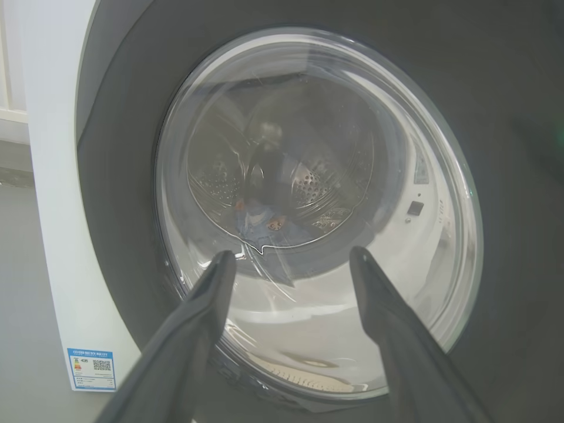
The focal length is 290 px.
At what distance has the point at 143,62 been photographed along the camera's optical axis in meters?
0.28

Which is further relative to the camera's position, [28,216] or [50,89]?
[28,216]

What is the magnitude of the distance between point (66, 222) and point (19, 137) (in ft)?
3.74

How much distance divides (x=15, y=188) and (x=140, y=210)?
114.8 centimetres

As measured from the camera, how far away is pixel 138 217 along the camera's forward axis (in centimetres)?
34.9

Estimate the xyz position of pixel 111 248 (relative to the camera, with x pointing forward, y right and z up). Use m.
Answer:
(0.354, -0.203, -0.045)

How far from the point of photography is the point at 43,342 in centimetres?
59.6

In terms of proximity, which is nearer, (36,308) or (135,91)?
(135,91)

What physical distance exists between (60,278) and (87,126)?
9.01 inches

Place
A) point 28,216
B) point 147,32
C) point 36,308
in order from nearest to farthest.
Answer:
point 147,32 → point 36,308 → point 28,216

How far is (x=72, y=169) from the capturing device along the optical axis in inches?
13.33

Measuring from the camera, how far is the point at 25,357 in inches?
21.98

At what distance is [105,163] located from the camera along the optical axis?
31.2 cm

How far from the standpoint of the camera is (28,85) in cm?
30.2

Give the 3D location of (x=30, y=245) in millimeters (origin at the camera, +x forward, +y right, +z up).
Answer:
(849, -720, -99)

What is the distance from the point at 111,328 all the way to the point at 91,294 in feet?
0.23

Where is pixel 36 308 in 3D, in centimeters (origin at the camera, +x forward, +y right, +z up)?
(66.5, -56.0, -22.2)

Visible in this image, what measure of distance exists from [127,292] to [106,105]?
0.21 meters

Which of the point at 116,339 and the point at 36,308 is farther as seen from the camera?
the point at 36,308

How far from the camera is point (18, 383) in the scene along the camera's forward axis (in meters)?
0.51

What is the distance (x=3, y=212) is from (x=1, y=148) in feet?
1.17

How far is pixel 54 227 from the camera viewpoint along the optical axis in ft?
1.20

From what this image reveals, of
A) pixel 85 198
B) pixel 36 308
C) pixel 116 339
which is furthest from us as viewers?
pixel 36 308
